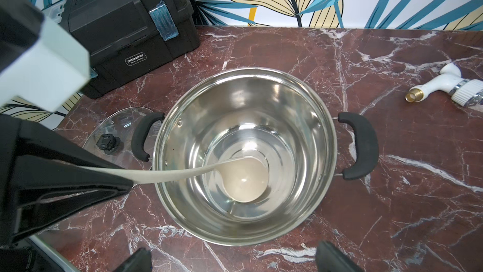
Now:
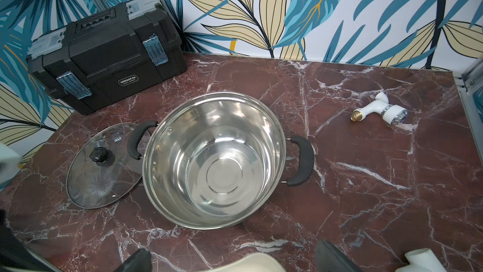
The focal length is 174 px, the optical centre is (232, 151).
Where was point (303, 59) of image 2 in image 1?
[339, 26]
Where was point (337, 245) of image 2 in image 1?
[389, 260]
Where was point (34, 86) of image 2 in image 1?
hidden
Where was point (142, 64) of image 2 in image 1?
[149, 39]
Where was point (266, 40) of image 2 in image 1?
[294, 5]
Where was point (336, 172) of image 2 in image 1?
[385, 167]
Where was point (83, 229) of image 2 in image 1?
[93, 222]
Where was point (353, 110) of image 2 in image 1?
[409, 87]
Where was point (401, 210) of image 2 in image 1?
[480, 220]
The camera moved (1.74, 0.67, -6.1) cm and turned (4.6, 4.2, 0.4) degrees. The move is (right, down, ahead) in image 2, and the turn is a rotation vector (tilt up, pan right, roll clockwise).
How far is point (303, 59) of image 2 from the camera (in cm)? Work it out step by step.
In image 1: (339, 26)
Lens distortion: small, but non-square pixels can throw off triangulation
Depth ≈ 58.7 cm
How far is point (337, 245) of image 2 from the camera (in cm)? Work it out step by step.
In image 1: (389, 260)
Lens distortion: small, but non-square pixels can throw off triangulation
Depth ≈ 31.4 cm
